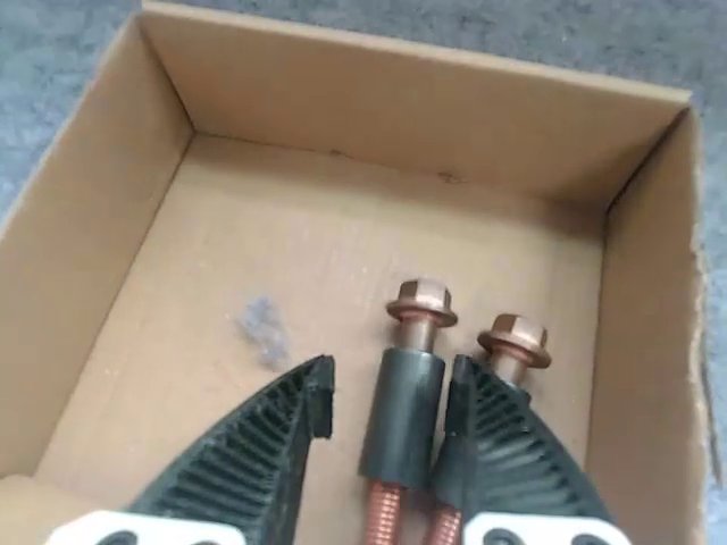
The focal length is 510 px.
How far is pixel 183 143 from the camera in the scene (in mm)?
180

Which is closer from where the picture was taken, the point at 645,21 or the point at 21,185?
the point at 21,185

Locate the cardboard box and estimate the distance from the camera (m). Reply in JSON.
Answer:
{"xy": [103, 250], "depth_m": 0.151}

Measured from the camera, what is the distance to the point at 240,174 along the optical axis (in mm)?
179

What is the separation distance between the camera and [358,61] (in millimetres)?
140

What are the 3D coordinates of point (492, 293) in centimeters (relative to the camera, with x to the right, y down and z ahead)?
(3.6, 0.6, 16.1)

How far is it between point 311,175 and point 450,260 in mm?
57

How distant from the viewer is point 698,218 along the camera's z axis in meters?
0.116

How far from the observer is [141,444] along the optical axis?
5.71 inches

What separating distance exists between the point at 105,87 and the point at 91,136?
0.046ft

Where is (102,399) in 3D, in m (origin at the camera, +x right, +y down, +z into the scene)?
(-0.080, 0.037, 0.150)

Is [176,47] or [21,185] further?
[21,185]

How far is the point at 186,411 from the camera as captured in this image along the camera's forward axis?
14.8cm

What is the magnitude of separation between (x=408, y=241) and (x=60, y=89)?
0.150 m

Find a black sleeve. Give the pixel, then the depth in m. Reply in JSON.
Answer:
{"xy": [406, 396], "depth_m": 0.133}

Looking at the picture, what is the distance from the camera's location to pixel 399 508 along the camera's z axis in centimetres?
12.9

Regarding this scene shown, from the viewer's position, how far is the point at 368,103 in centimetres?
15.4

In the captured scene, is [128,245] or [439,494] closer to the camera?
[439,494]

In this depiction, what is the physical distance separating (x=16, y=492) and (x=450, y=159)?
0.499 ft
